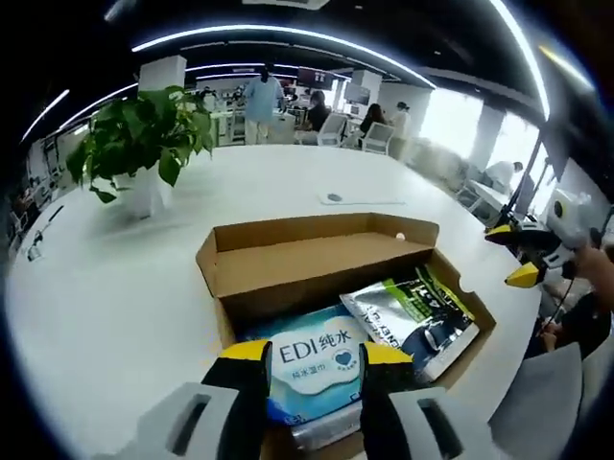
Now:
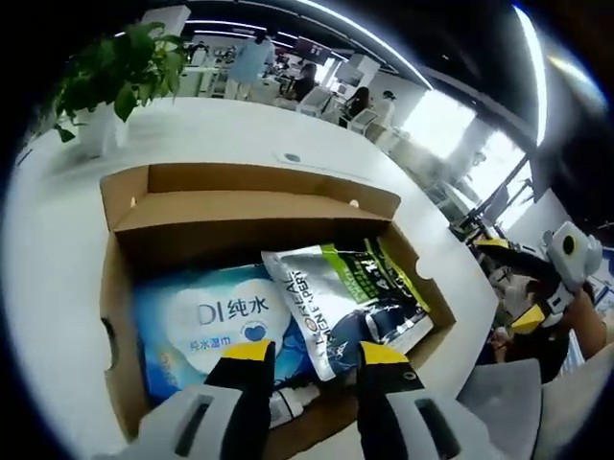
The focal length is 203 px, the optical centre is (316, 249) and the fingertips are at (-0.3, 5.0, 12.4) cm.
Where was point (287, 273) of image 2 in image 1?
[362, 309]
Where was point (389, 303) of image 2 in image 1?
[441, 318]
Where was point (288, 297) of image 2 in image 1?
[366, 327]
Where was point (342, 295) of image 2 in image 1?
[405, 318]
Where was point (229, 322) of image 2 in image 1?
[322, 353]
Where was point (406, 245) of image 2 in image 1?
[449, 267]
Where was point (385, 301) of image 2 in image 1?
[438, 317]
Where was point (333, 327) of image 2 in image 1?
[402, 344]
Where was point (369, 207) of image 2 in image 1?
[414, 238]
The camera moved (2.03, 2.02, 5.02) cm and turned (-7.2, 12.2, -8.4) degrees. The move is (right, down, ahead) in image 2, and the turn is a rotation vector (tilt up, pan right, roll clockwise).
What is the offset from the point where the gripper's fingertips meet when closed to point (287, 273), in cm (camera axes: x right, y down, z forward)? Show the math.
Match in image 1: (362, 309)
Lens distortion: too large to triangulate
Depth by eye ≈ 16.7 cm
Right of the camera = (x − centre x) × depth ÷ focal length = (287 − 316) × 16.7 ÷ 203 = -2.4 cm
Down from the camera = (y − centre y) × depth ÷ focal length = (273 − 249) × 16.7 ÷ 203 = 2.0 cm
From the fingertips = (right, down, depth) − fingertips = (-2.4, 2.0, 16.7) − (-0.3, 5.0, 12.4) = (-2.1, -3.0, 4.3) cm
Between the fingers? no
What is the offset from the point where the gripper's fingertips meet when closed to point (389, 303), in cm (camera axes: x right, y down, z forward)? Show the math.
Match in image 1: (441, 318)
Lens distortion: too large to triangulate
Depth by eye ≈ 18.6 cm
Right of the camera ≈ 7.1 cm
Down from the camera ≈ 5.3 cm
From the fingertips = (right, down, depth) − fingertips = (7.1, 5.3, 18.6) − (-0.3, 5.0, 12.4) = (7.4, 0.3, 6.2) cm
Between the fingers? no
